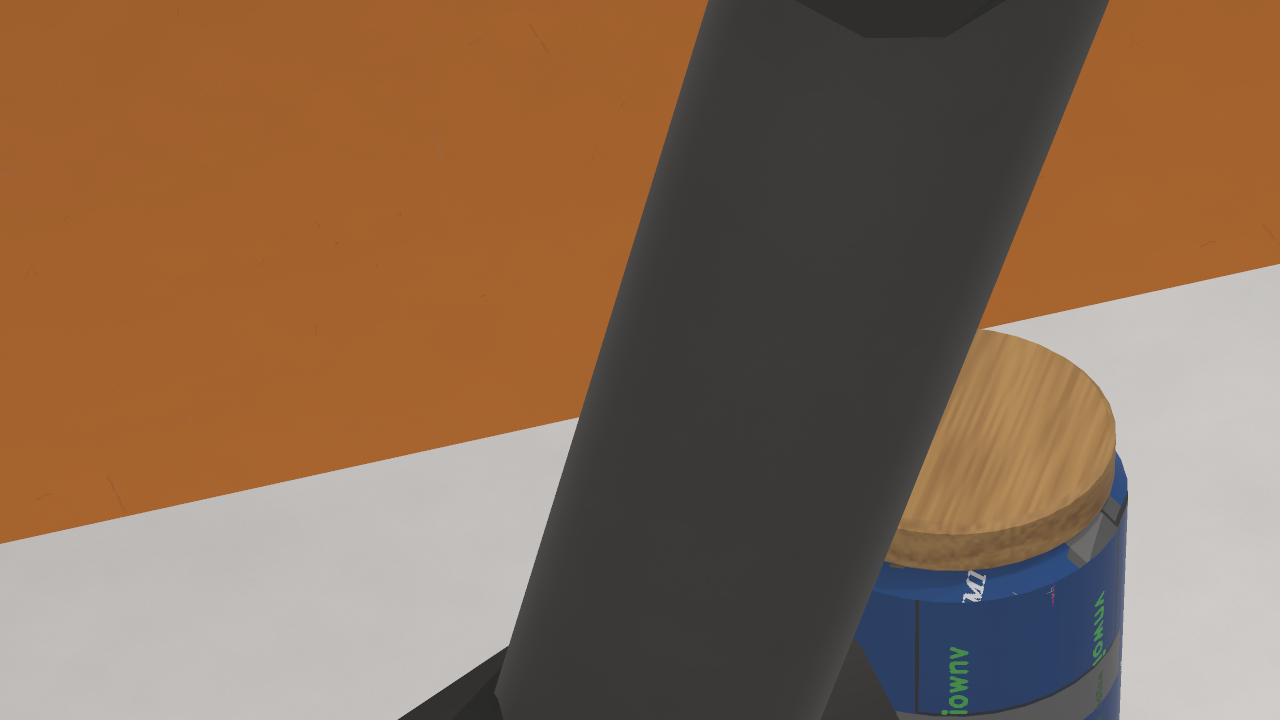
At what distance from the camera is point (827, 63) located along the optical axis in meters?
0.828

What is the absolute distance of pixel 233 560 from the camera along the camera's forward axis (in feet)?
4.536

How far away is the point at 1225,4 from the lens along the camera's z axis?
8.800 ft

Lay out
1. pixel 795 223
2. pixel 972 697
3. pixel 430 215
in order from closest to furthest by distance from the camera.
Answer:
1. pixel 795 223
2. pixel 972 697
3. pixel 430 215

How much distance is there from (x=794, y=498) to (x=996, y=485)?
0.869ft

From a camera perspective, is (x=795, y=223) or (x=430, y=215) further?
(x=430, y=215)

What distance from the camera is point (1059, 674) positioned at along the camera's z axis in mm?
1195

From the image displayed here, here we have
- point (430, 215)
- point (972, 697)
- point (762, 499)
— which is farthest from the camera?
point (430, 215)

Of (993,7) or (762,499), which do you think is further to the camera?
(762,499)

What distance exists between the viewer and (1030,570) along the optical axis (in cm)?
117.4

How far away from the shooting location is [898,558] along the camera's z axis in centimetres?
117.0

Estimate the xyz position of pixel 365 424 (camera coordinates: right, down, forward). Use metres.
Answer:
(-0.133, 0.031, 2.421)

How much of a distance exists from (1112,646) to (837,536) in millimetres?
297

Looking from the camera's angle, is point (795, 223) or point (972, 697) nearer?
point (795, 223)

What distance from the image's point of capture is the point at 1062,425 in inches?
46.83

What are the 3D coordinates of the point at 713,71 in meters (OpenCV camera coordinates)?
(0.013, -0.049, 0.856)

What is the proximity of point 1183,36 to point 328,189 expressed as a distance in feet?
1.528

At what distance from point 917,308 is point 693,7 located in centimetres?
183.0

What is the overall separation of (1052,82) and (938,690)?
0.372 metres

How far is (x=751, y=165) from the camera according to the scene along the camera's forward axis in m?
0.855

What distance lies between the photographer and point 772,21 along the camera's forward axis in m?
0.833

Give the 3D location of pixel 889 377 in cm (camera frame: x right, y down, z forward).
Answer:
(4.4, 0.3, 89.0)
